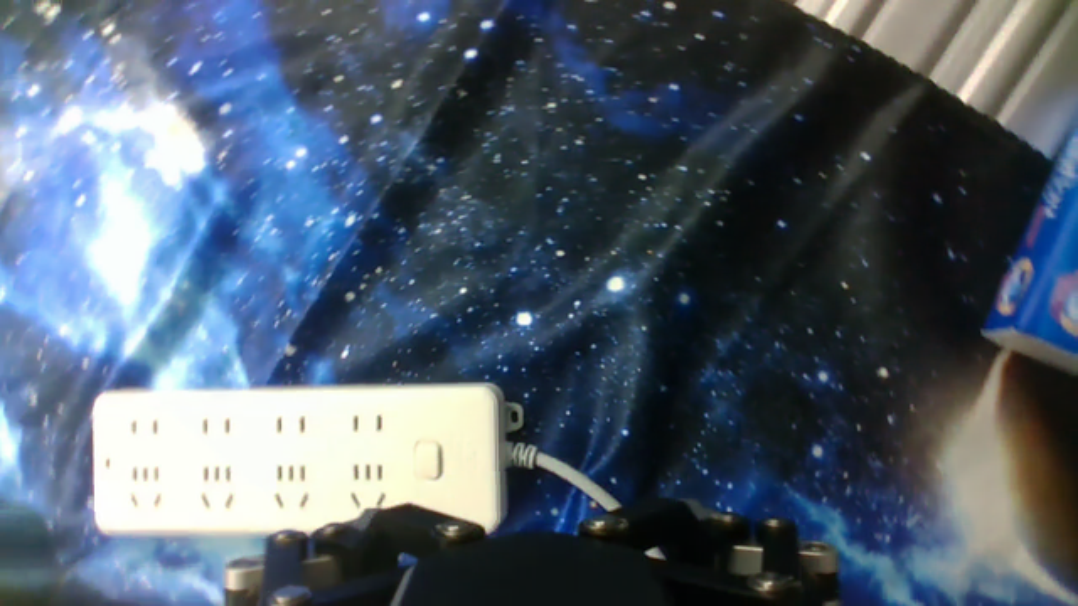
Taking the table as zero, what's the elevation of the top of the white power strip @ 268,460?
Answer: 1 inch
